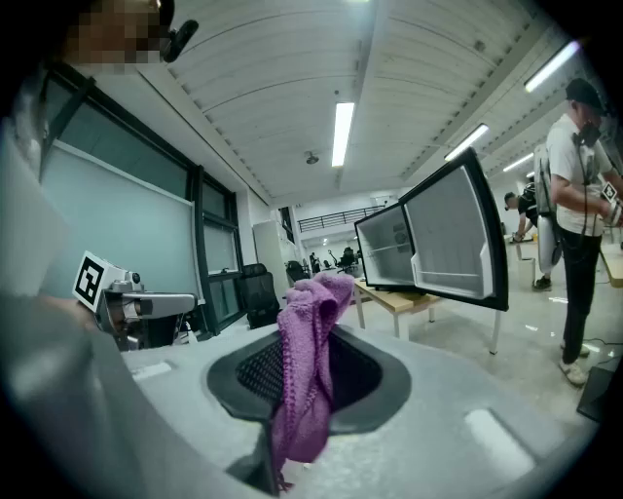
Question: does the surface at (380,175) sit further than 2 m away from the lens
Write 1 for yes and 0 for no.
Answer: 1

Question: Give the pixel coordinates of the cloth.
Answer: (308,375)

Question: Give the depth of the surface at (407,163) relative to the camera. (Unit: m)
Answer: around 2.85 m

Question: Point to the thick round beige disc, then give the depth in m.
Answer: I can't see the thick round beige disc here.

